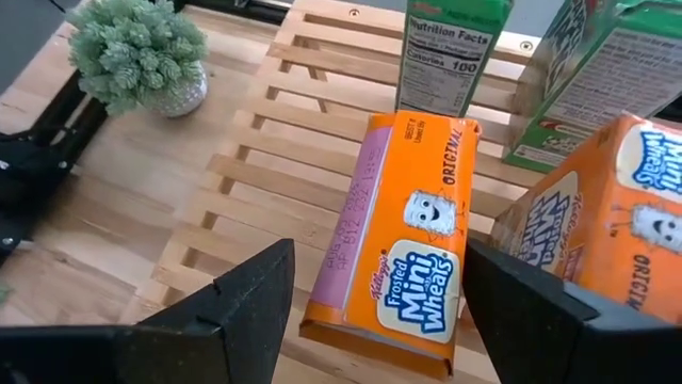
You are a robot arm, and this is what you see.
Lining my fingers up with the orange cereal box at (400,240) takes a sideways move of 0.004 m to the right.
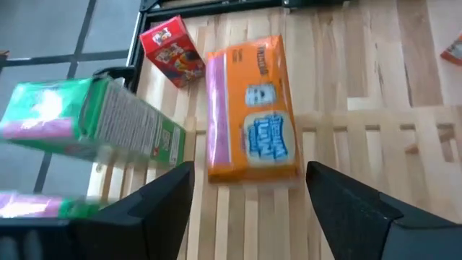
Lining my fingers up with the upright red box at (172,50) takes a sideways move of 0.108 m to the left.
